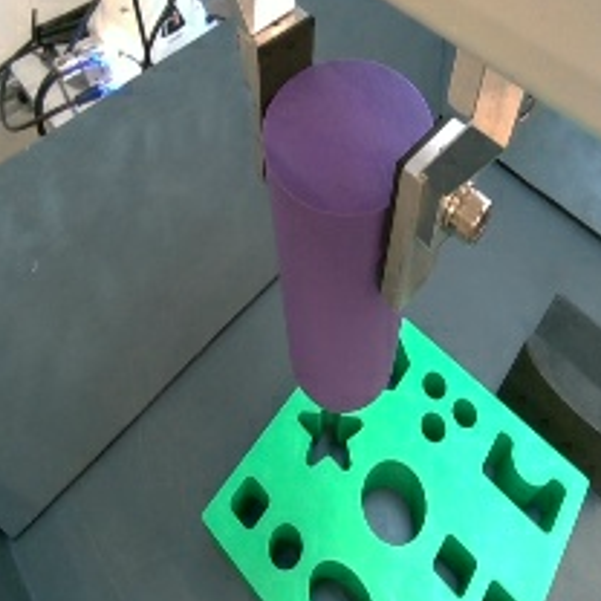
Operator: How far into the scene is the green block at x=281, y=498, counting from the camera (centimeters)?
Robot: 36.1 centimeters
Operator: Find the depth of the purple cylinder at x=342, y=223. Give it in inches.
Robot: 4.6 inches
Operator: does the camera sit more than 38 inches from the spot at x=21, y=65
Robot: no
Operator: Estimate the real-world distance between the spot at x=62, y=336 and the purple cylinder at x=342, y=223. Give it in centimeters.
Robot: 34.5 centimeters
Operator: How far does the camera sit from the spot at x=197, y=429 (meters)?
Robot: 0.443 meters
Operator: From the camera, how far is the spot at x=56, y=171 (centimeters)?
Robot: 35.4 centimeters
